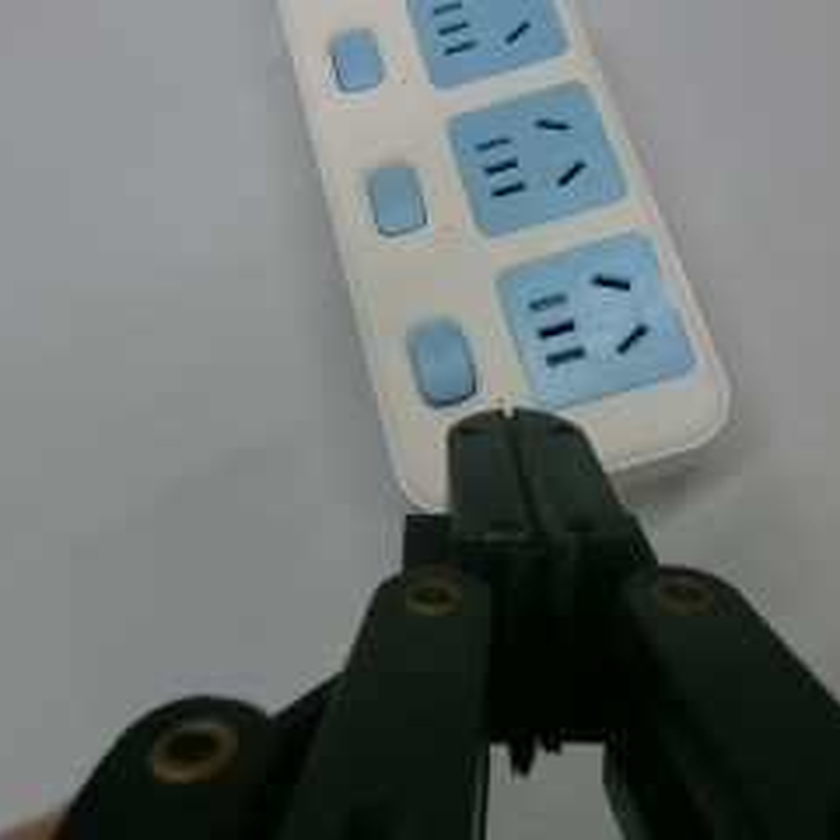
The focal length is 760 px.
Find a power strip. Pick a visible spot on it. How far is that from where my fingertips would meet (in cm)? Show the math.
Where the fingertips would meet: at (512, 470), depth ≈ 11.4 cm
Power strip: at (523, 299), depth ≈ 16.4 cm
Forward = object depth − fingertip depth = 16.4 − 11.4 = 5.0 cm
Right of the fingertips ≈ 0.7 cm
Down from the fingertips ≈ -3.4 cm
Straight-line distance = √(forward² + right² + down²) = √(5.0² + 0.7² + (-3.4)²) = 6.1 cm
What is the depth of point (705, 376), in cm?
15.5
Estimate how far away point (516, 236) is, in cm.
16.9
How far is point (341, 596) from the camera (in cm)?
18.0
